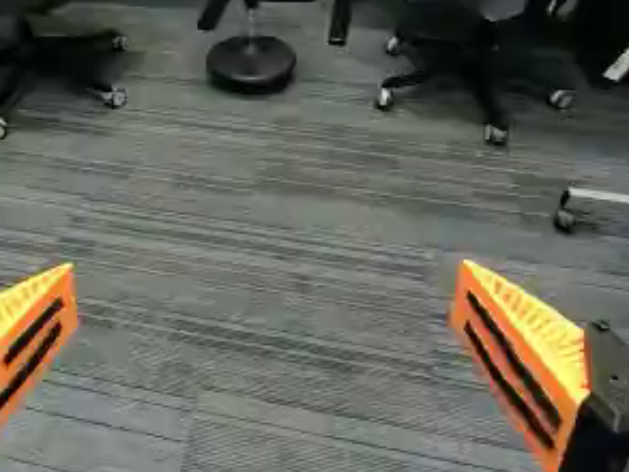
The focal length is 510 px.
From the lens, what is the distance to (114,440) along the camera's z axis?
3.164 feet

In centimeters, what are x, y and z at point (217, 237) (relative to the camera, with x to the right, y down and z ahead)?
(-25.1, -0.2, 129.7)

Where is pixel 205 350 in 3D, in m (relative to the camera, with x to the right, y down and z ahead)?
(-0.236, 0.236, 1.098)

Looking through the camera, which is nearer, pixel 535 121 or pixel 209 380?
pixel 209 380

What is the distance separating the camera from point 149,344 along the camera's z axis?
1091mm

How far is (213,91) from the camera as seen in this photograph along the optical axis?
5.600ft

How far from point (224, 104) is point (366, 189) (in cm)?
58.4

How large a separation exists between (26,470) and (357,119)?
1.283 m

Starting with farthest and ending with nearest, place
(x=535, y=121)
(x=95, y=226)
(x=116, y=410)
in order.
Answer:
(x=535, y=121) > (x=95, y=226) > (x=116, y=410)

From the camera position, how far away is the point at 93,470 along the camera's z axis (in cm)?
92.9

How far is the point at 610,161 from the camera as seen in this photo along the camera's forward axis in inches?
63.87

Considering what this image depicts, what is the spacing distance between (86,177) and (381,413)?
981mm

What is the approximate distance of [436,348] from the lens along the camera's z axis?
1.162m

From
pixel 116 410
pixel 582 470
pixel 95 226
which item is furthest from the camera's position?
pixel 95 226

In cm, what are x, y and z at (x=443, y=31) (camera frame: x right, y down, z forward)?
(51.5, -83.4, 203.3)

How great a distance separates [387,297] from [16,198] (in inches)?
39.83

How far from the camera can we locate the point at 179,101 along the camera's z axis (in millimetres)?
1650

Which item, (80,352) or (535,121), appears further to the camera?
(535,121)

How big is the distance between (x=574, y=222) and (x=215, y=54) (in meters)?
1.217

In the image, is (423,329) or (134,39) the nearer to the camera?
(423,329)

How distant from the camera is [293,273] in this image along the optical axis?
1.249m

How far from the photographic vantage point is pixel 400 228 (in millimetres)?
1376

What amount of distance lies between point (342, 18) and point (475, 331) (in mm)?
2074
